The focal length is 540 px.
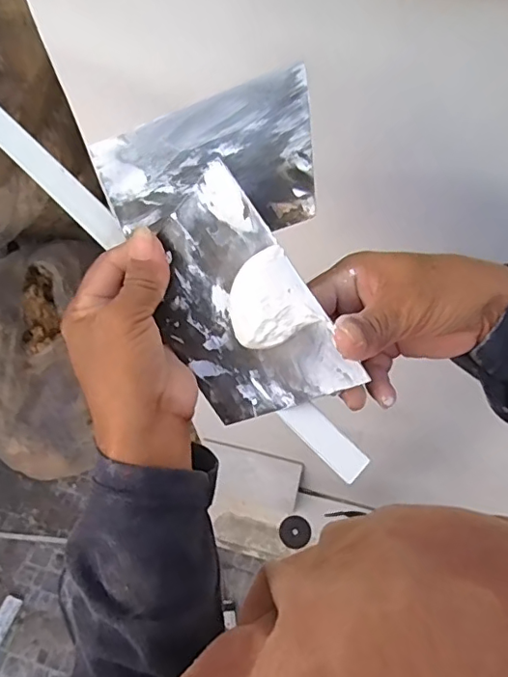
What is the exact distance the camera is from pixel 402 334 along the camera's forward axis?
0.993ft

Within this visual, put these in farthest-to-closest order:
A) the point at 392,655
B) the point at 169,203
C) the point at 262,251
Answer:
the point at 169,203 → the point at 262,251 → the point at 392,655

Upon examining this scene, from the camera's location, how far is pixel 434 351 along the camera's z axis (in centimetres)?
35.0

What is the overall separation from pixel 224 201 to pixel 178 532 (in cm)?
19.1

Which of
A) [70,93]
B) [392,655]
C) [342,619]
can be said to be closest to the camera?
[392,655]

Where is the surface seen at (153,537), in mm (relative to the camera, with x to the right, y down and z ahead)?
(-57, 112, 304)

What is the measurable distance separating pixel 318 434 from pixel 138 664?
163 mm

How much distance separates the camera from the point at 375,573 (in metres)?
0.295

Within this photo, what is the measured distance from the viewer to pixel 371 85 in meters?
0.459

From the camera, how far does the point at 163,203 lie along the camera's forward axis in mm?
338

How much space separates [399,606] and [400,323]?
0.142 m

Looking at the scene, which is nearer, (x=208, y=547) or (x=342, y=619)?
(x=342, y=619)

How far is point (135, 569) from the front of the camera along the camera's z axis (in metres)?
0.303

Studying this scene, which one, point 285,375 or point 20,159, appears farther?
point 20,159

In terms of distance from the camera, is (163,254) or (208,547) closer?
(163,254)

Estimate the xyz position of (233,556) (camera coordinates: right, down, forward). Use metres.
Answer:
(-0.072, 0.764, 1.894)

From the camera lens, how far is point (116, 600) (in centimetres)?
30.5

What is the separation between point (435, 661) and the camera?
0.699 feet

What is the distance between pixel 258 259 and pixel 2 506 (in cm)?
211.2

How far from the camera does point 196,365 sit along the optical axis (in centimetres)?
34.4

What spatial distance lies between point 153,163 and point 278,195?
0.087 metres

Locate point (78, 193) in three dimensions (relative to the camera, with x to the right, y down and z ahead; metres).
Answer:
(-0.122, -0.101, 0.377)

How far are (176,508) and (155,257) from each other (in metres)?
0.146
